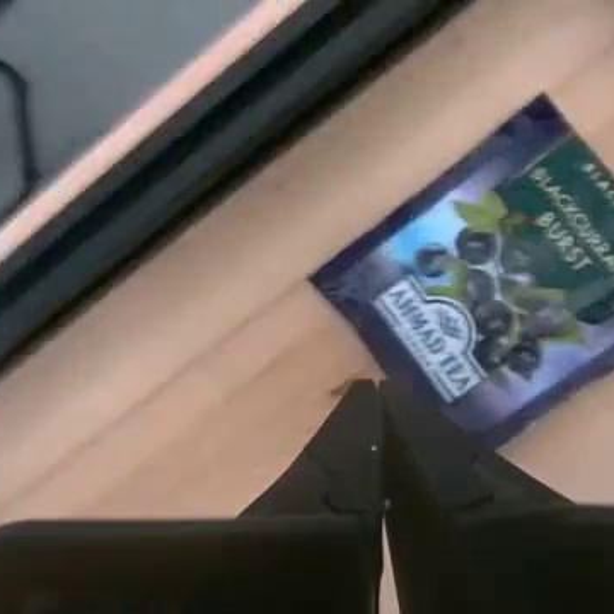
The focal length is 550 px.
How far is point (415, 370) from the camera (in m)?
0.142
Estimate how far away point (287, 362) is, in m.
0.154
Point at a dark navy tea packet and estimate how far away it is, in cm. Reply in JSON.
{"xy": [519, 280], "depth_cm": 13.7}
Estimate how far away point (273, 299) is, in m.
0.155
